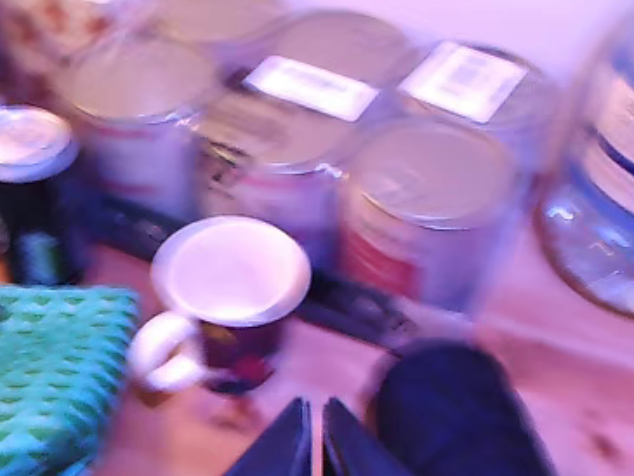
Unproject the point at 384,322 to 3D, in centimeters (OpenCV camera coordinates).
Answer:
(4.3, 5.3, 49.7)

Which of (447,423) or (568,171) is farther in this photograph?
(568,171)

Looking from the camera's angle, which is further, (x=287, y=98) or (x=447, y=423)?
(x=287, y=98)

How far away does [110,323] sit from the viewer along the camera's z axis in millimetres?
484

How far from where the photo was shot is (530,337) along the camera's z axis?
533mm

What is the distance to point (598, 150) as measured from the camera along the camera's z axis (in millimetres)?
500

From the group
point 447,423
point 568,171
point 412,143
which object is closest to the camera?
point 447,423

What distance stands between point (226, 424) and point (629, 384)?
25.9 centimetres

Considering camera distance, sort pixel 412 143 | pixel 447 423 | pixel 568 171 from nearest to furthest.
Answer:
pixel 447 423 < pixel 412 143 < pixel 568 171

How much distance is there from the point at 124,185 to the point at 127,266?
6.6cm

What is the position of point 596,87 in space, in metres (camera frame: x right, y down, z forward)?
(0.176, -0.094, 0.502)

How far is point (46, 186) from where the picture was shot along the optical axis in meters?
0.471

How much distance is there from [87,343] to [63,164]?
10.9 centimetres

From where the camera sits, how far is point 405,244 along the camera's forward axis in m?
0.449

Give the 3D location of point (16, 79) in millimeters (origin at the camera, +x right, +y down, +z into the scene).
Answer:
(-259, -137, 679)

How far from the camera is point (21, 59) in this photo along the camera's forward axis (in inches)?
25.96

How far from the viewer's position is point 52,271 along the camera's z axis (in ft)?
1.681

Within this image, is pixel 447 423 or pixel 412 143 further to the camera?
pixel 412 143

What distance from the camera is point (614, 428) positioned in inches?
19.02

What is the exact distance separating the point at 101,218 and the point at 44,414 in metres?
0.177

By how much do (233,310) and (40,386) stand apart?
112mm

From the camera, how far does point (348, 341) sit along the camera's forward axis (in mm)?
522

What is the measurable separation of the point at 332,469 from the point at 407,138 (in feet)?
1.295
